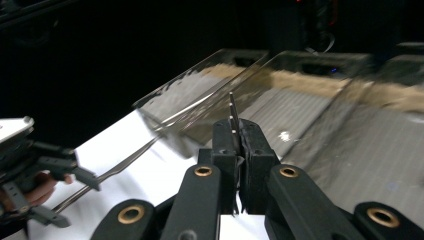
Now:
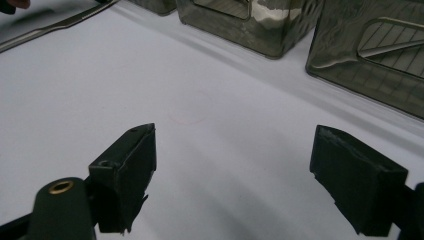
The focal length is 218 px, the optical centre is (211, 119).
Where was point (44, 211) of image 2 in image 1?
on the gripper
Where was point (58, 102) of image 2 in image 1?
out of view
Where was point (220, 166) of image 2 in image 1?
out of view
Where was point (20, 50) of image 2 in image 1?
[87, 195]
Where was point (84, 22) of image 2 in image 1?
[131, 164]
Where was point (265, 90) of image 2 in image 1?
out of view
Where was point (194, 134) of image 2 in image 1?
out of view
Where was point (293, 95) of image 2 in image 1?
out of view
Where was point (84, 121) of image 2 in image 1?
out of view
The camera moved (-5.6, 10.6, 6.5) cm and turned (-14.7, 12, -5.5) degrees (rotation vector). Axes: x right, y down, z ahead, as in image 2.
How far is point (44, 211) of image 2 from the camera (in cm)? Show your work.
Match in image 1: it moves with the camera, so can't triangulate
Depth ≈ 5.1 cm
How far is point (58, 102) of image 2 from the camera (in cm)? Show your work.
Match in image 1: out of view, so can't triangulate
Depth ≈ 21.5 cm
